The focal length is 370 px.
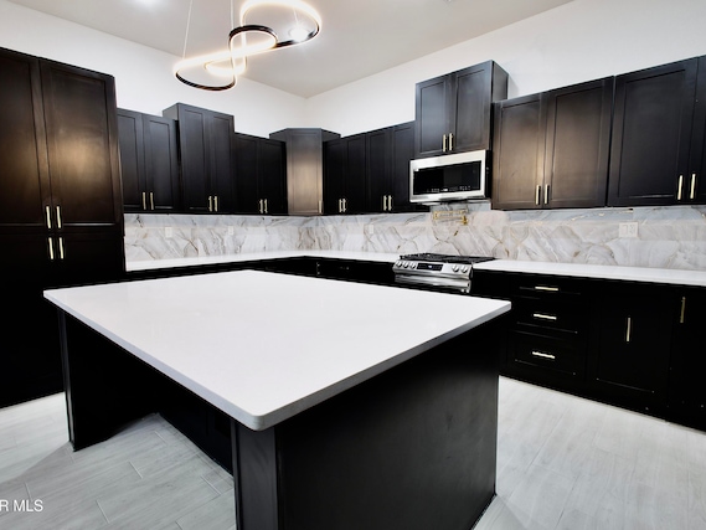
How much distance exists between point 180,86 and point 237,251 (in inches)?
75.6

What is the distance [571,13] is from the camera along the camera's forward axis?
3.06m

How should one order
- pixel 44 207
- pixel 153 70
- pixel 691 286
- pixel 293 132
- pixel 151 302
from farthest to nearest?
1. pixel 293 132
2. pixel 153 70
3. pixel 44 207
4. pixel 691 286
5. pixel 151 302

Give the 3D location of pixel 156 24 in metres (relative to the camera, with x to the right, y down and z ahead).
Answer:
(-1.76, -2.16, 3.28)

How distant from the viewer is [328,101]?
5.05 m

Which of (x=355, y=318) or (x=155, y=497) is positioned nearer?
(x=355, y=318)

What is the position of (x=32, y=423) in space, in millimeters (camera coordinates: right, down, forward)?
(-2050, 1015, 2346)

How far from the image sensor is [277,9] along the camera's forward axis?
3.13 meters

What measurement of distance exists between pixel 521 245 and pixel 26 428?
399 centimetres

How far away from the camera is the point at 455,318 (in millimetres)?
1228

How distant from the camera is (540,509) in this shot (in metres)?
1.60

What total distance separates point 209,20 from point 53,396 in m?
3.31

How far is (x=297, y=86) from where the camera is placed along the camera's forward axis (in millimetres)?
4828

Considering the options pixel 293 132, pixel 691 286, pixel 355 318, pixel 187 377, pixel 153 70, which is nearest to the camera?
pixel 187 377

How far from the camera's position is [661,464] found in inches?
74.1

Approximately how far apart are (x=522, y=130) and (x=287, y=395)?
3146mm

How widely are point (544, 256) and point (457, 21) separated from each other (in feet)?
7.42

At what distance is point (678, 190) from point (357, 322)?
8.41 feet

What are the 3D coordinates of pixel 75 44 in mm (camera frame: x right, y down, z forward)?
(-2480, -1972, 3266)

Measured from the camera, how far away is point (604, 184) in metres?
2.71

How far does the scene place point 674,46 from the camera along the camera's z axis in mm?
2677

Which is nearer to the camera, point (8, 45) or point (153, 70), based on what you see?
point (8, 45)

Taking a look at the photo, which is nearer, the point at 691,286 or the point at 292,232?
the point at 691,286
